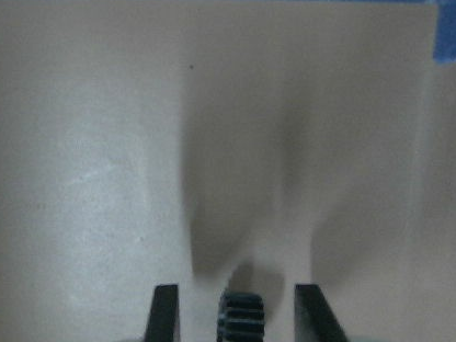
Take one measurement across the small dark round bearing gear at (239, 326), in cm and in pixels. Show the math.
Physical size ~ 1.5 cm
Edge pixels: (217, 325), (263, 329)
Apparent size = sqrt((263 - 217)**2 + (329 - 325)**2) = 46 px
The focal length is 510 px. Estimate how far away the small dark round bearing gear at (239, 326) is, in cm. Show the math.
Distance = focal length * physical size / apparent size = 510 * 1.5 / 46 = 16.6 cm
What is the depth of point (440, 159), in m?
0.16
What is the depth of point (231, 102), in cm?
16.0
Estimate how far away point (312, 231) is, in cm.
16.7
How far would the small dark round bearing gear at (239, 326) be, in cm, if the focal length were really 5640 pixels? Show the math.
Distance = focal length * physical size / apparent size = 5640 * 1.5 / 46 = 183.9 cm
